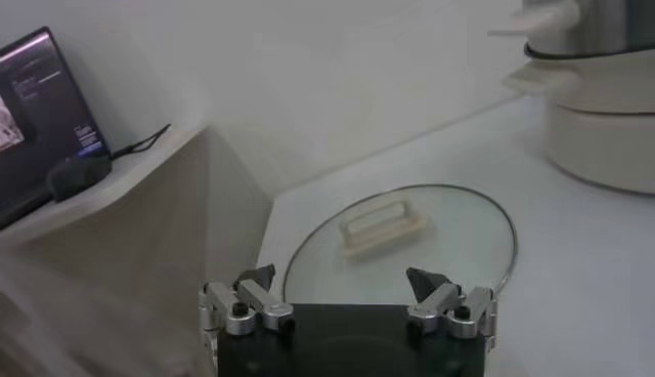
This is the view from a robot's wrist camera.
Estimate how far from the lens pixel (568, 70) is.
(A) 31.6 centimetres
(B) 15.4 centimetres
A

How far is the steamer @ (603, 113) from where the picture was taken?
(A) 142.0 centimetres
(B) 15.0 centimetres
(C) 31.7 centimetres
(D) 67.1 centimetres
C

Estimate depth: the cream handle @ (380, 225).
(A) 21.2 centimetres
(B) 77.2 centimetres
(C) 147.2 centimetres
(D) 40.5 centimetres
D

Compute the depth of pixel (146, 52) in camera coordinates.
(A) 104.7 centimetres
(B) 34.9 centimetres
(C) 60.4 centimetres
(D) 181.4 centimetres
C

